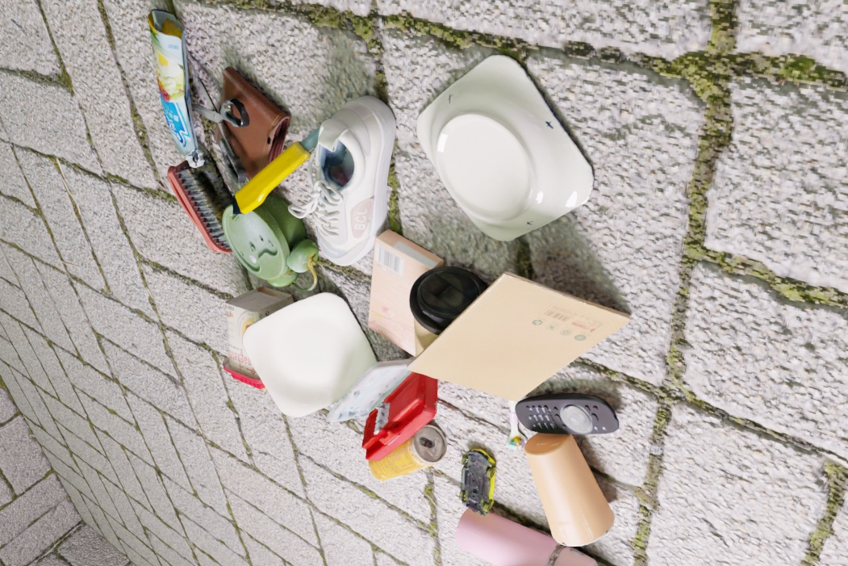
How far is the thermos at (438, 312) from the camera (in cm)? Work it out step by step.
Opposite edges: (416, 355), (487, 283)
Real size across the line of sight: about 11.5 cm
Apparent size = sqrt((487 - 416)^2 + (355 - 283)^2) = 101 px
Focal length: about 740 px
Distance from the camera = focal length * real size / apparent size = 740 * 11.5 / 101 = 84.3 cm
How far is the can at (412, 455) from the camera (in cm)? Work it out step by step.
Opposite edges: (374, 477), (444, 433)
Real size across the line of sight: about 12.0 cm
Apparent size = sqrt((444 - 374)^2 + (477 - 433)^2) = 83 px
Distance from the camera = focal length * real size / apparent size = 740 * 12.0 / 83 = 107.0 cm
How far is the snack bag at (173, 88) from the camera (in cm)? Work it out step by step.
Opposite edges: (164, 10), (190, 166)
Real size across the line of sight: about 20.6 cm
Apparent size = sqrt((190 - 164)^2 + (166 - 10)^2) = 158 px
Distance from the camera = focal length * real size / apparent size = 740 * 20.6 / 158 = 96.5 cm
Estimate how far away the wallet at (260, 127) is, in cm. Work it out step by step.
Opposite edges: (249, 81), (240, 183)
Real size across the line of sight: about 12.8 cm
Apparent size = sqrt((249 - 240)^2 + (183 - 81)^2) = 102 px
Distance from the camera = focal length * real size / apparent size = 740 * 12.8 / 102 = 92.9 cm
